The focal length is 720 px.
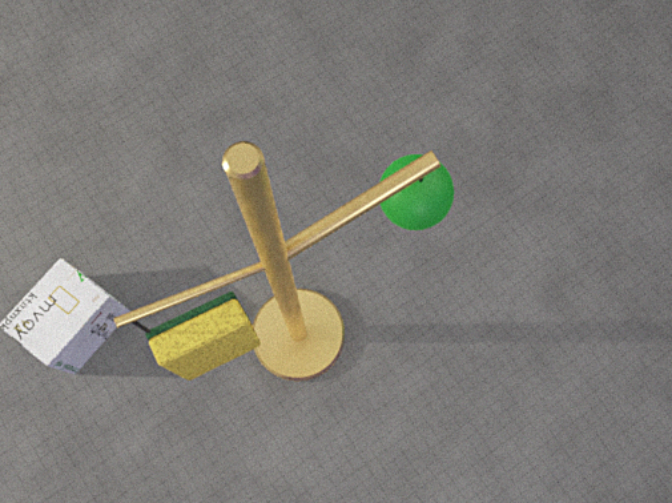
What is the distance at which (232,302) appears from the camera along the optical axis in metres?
0.534

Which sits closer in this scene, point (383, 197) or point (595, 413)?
point (383, 197)

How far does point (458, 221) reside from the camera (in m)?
0.871

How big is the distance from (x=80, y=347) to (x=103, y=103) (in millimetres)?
314

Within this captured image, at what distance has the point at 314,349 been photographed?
81.5 cm

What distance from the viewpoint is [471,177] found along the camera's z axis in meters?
0.887

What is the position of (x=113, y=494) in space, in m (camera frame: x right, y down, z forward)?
(-0.240, 0.262, 0.786)

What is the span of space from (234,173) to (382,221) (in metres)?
0.538

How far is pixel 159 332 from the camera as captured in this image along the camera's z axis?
1.731ft

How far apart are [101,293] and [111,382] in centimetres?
11.7

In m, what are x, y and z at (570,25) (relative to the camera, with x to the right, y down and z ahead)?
(0.308, -0.296, 0.945)

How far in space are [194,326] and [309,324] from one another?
0.304m

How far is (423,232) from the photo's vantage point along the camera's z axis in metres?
0.867

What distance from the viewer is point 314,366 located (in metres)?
0.810

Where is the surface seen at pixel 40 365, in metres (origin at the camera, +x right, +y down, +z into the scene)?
(-0.331, 0.128, 0.825)

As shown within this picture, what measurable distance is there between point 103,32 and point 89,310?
386 mm

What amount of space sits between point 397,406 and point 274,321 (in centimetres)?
16.9

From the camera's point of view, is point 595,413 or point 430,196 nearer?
point 430,196

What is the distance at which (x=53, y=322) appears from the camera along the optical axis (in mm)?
757

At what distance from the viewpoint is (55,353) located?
0.748 metres

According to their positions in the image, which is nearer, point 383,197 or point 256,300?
point 383,197
